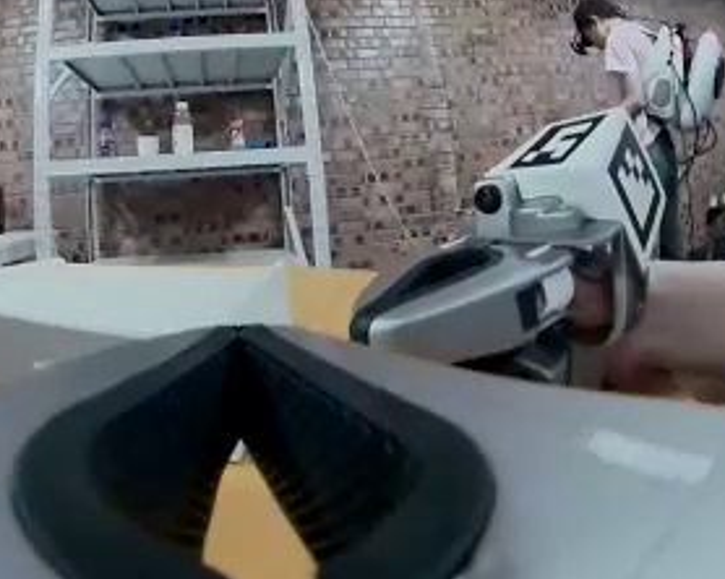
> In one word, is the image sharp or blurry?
Blurry
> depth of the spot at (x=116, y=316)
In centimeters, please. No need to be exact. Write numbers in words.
Twenty centimetres
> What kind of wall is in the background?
A brick wall
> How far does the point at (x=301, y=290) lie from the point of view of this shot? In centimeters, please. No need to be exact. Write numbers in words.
Fifty-six centimetres
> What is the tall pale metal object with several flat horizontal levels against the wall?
A shelving unit
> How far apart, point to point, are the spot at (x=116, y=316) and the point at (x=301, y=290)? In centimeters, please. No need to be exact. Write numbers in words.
Thirty-six centimetres
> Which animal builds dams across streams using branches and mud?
A beaver
